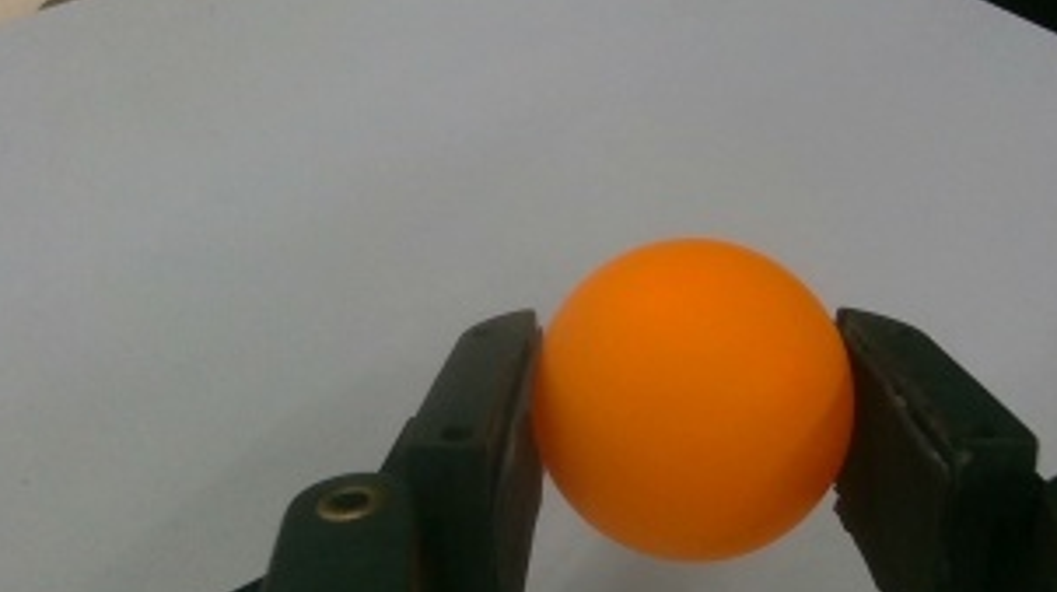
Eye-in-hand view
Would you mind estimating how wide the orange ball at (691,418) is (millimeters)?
34 mm
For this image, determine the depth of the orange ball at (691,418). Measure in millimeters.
70 mm
